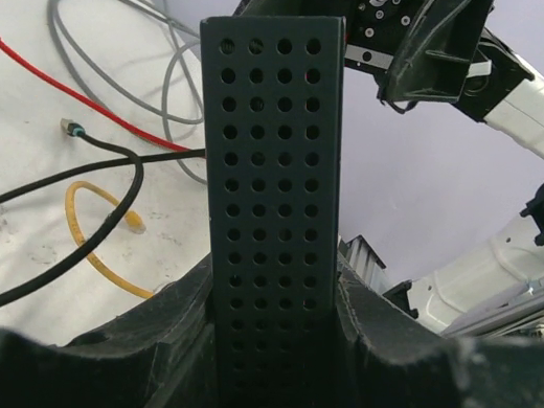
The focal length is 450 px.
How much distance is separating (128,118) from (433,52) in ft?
1.487

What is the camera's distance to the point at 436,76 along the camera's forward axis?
25.4cm

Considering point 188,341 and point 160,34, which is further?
point 160,34

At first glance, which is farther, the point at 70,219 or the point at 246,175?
the point at 70,219

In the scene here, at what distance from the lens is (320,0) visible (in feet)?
0.954

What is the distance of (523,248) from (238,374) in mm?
532

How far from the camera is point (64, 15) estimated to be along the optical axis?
608mm

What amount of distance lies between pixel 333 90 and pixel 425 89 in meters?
0.190

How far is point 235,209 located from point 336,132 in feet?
0.083

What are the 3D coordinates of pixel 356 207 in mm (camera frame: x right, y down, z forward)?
(173, 8, 919)

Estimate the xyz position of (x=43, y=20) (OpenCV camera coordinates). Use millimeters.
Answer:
(-285, -229, 574)

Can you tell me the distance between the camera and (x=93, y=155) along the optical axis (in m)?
0.522

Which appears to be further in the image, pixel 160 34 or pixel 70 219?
pixel 160 34

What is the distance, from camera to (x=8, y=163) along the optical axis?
0.438m

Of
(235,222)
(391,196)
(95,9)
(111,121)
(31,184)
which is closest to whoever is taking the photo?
(235,222)

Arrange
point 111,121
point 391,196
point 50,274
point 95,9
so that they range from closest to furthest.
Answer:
point 50,274
point 111,121
point 95,9
point 391,196

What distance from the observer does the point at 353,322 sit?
81mm

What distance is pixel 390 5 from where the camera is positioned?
0.912ft

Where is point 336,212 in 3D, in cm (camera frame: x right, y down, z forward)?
(1.3, 0.2, 9.1)

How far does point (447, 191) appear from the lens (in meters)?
0.843

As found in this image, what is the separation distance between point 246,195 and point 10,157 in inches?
17.01

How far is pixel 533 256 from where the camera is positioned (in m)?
0.501

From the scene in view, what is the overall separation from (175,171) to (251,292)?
534mm
